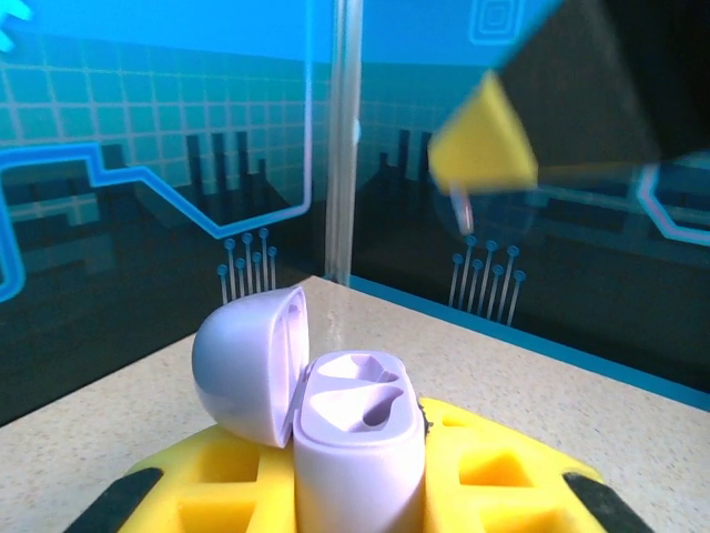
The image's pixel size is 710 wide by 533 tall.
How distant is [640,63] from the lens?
119 millimetres

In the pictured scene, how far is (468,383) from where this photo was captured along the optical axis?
58.6 centimetres

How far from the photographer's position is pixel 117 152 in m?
0.509

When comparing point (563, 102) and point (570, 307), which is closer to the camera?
point (563, 102)

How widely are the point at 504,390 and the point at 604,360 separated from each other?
21.0 cm

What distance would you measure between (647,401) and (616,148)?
0.585m

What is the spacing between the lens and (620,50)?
0.385 ft

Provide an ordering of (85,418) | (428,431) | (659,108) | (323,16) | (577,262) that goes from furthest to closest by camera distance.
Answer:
(323,16)
(577,262)
(85,418)
(659,108)
(428,431)

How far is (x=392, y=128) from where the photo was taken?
30.25 inches

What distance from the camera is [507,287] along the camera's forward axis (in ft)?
2.400

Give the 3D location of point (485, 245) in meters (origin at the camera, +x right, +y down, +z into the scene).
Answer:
(0.222, -0.034, 0.735)

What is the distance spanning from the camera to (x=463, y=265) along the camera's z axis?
2.524 ft

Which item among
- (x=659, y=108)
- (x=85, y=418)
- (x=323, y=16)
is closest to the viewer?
(x=659, y=108)

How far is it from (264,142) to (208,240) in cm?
18.1

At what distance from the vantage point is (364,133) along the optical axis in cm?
80.4

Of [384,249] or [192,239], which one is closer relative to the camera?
[192,239]

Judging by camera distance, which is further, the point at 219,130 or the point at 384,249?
the point at 384,249

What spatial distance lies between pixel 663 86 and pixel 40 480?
557mm

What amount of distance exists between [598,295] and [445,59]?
43.7 centimetres

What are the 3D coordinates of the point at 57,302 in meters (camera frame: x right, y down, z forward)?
(-0.345, 0.043, 0.496)

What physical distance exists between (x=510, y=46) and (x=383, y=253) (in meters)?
0.418

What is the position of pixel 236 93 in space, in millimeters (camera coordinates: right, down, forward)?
(-172, -250, 625)

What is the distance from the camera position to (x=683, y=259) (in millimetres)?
576
